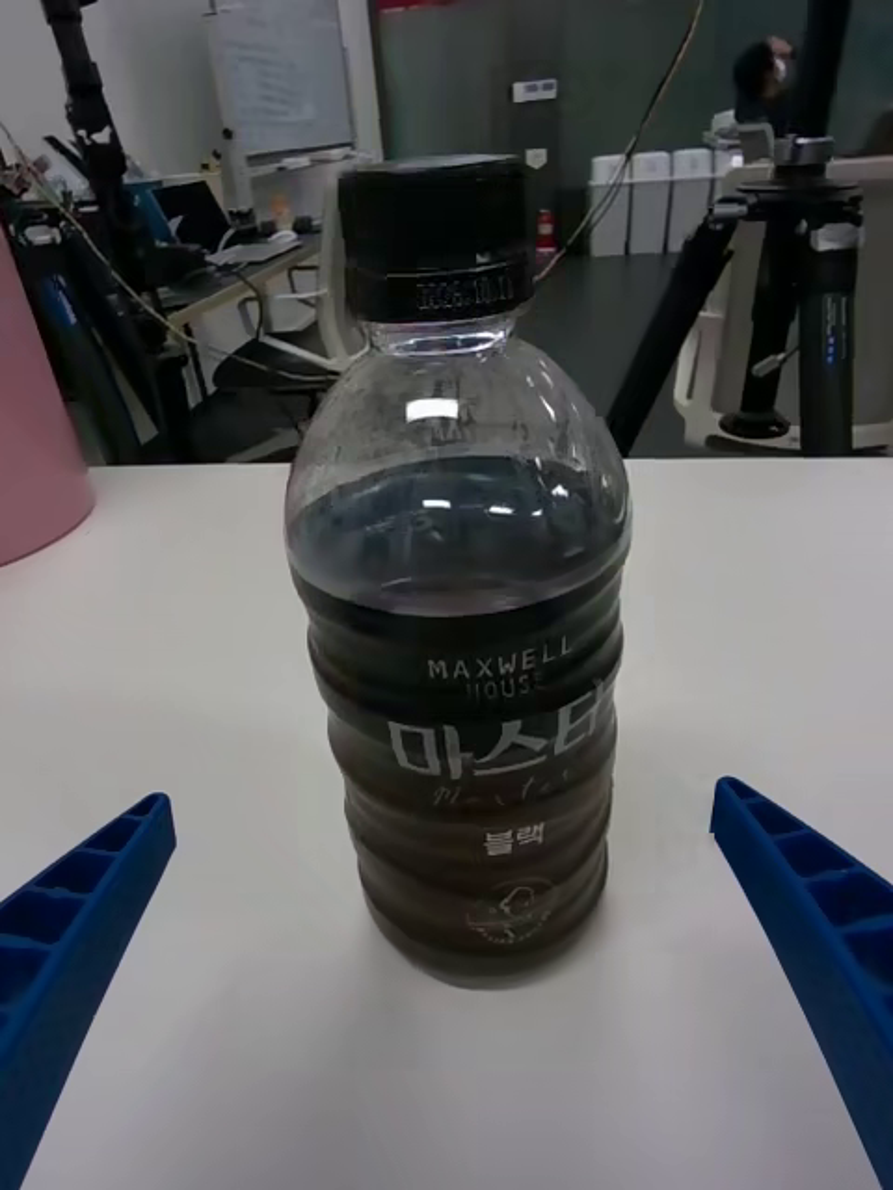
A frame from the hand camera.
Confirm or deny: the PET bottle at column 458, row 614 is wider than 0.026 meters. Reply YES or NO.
YES

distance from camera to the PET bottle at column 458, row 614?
12.1 centimeters

